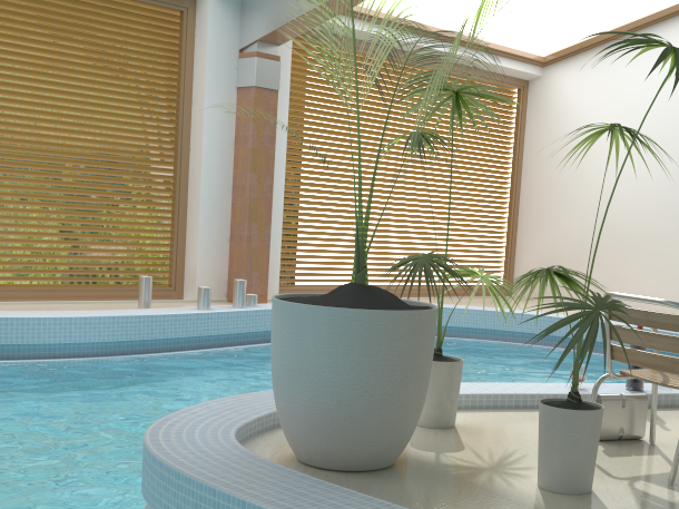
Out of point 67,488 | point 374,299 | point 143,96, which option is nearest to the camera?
point 374,299

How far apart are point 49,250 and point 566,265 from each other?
6.76 metres

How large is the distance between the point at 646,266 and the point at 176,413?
9.14m

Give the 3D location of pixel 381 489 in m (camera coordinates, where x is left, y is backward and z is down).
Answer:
(-0.15, -3.55, 0.85)

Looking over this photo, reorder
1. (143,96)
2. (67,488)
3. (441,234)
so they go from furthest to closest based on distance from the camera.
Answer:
(441,234), (143,96), (67,488)

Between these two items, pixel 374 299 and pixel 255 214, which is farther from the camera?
pixel 255 214

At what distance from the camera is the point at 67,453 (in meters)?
4.86

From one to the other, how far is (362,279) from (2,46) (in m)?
6.50

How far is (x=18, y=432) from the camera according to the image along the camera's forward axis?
5251 mm

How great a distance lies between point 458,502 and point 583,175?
1014cm

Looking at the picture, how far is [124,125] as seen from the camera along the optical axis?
33.1ft

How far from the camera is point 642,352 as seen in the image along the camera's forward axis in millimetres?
4113

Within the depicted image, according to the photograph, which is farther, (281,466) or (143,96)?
(143,96)

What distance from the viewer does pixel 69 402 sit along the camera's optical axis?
609 cm

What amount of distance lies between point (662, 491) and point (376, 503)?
50.9 inches

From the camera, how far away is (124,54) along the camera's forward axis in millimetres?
10077

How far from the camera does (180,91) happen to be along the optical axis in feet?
33.4

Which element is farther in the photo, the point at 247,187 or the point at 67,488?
the point at 247,187

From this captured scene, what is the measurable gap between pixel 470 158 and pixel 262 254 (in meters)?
4.26

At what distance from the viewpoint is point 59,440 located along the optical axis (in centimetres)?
512

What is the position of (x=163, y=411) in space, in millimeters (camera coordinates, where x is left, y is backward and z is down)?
(1050, -5965, 940)

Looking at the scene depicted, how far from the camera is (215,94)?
10162mm

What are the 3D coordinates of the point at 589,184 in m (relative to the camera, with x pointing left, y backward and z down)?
(-3.30, -12.90, -0.93)
